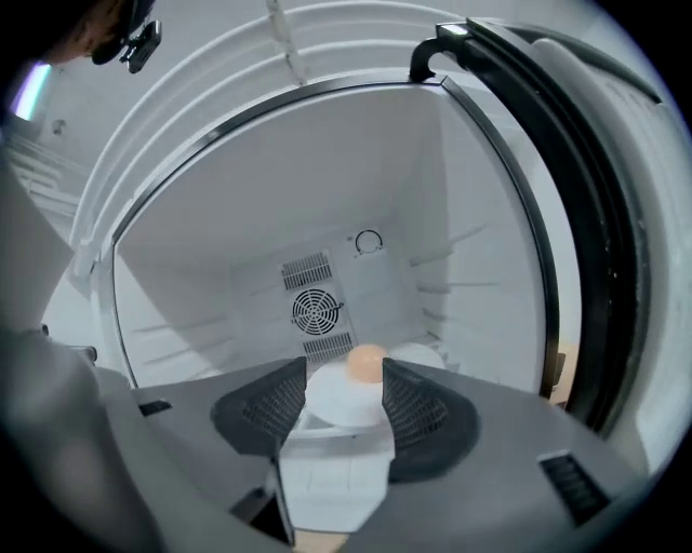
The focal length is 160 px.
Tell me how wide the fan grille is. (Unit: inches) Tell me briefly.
For the fan grille, the width is 3.3 inches.
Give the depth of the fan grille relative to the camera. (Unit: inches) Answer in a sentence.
Judging by eye, the fan grille is 10.8 inches from the camera.
